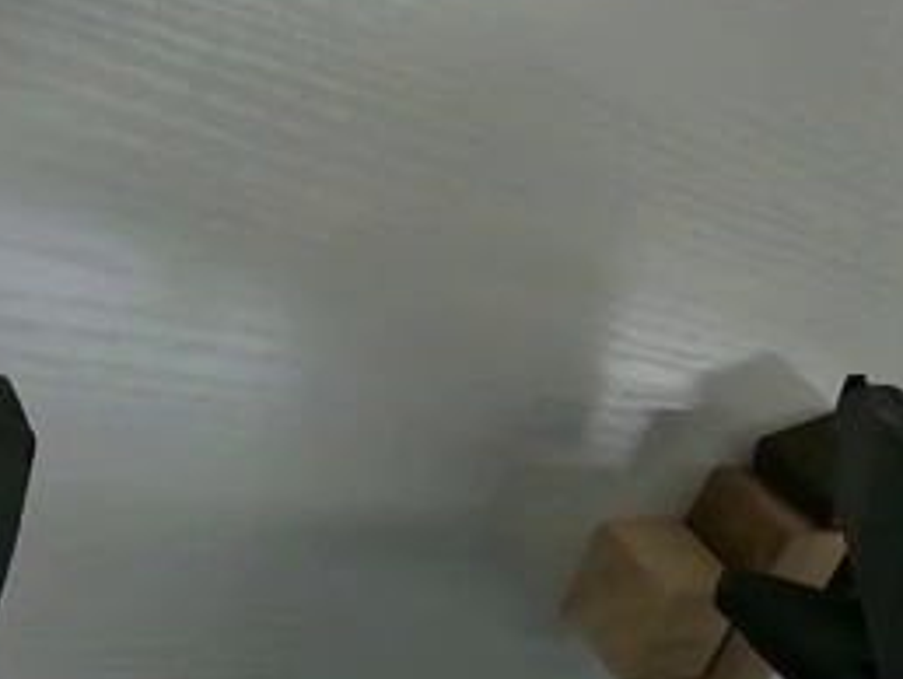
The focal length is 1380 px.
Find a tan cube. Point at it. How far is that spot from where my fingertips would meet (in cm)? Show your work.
Where the fingertips would meet: at (420, 407), depth ≈ 14.9 cm
Tan cube: at (645, 593), depth ≈ 34.3 cm
Forward = object depth − fingertip depth = 34.3 − 14.9 = 19.4 cm
Right of the fingertips ≈ 4.8 cm
Down from the fingertips ≈ 7.1 cm
Straight-line distance = √(forward² + right² + down²) = √(19.4² + 4.8² + 7.1²) = 21.2 cm
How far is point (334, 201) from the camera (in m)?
0.259
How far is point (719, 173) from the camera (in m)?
0.311
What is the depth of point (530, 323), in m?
0.303
